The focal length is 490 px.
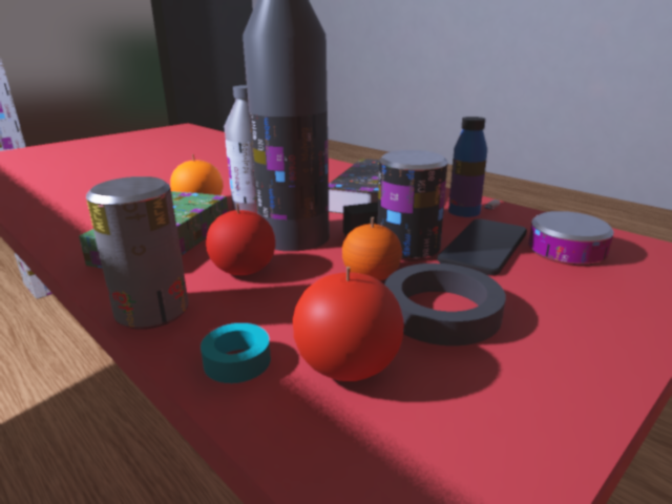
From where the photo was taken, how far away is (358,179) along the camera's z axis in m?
0.72

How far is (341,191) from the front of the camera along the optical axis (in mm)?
684

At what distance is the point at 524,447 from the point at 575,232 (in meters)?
0.30

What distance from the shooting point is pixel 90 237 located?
20.89 inches

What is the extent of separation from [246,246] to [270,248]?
0.03 m

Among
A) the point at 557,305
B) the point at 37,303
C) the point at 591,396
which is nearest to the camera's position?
the point at 591,396

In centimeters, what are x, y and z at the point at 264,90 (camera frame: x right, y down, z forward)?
(-7.4, -16.6, 50.9)

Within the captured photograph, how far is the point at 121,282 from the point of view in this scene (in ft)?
1.35

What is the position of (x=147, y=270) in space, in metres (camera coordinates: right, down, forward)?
(-0.157, 0.015, 0.410)

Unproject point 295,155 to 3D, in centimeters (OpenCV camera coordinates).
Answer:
(-4.4, -10.4, 53.4)

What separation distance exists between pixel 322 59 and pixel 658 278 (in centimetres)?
41.6

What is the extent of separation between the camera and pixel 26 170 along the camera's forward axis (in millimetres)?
923

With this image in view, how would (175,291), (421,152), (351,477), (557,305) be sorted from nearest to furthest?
(351,477) < (175,291) < (557,305) < (421,152)

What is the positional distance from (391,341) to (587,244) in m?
0.30

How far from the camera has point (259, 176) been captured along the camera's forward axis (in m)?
0.56

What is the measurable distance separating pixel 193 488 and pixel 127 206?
91.8 centimetres

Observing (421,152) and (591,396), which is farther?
(421,152)

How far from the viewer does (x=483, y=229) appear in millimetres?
615

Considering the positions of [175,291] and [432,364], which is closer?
[432,364]

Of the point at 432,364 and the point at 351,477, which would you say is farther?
the point at 432,364

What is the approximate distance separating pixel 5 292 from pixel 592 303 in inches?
83.02

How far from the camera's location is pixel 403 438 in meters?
0.32

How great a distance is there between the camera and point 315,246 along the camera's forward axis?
58.8 centimetres
